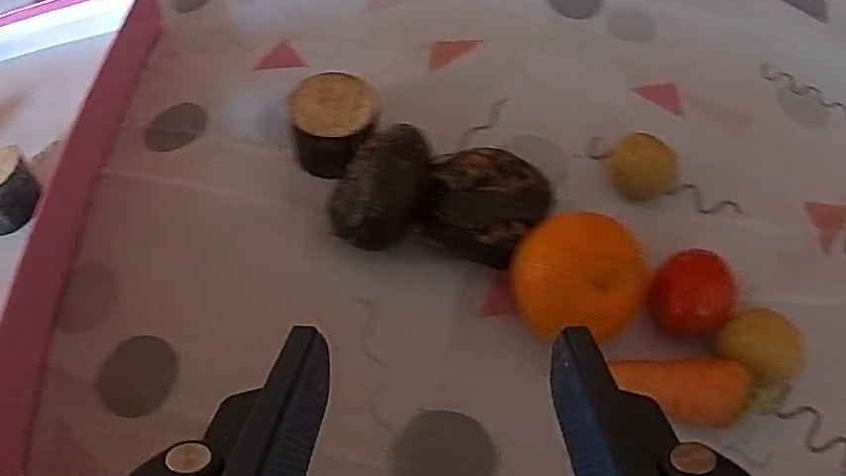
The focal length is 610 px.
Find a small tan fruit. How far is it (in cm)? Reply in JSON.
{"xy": [641, 164], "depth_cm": 21.6}
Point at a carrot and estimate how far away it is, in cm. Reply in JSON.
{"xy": [701, 393], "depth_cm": 15.4}
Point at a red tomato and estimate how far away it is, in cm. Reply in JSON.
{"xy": [690, 298], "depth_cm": 17.4}
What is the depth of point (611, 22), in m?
0.30
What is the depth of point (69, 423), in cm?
16.2
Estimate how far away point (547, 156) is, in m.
0.24
